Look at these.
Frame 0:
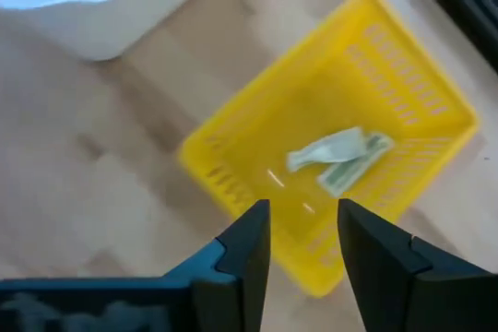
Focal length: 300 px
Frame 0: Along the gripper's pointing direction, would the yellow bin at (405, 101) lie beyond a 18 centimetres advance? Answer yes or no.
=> no
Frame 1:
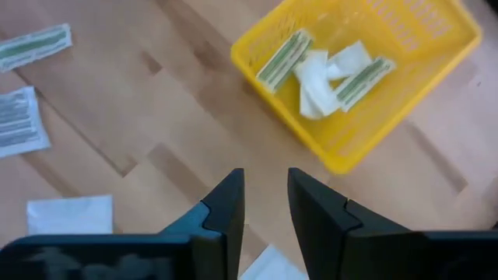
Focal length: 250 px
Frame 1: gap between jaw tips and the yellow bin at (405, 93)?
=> 14.6 centimetres
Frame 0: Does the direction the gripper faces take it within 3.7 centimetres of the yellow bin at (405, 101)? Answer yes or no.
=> no
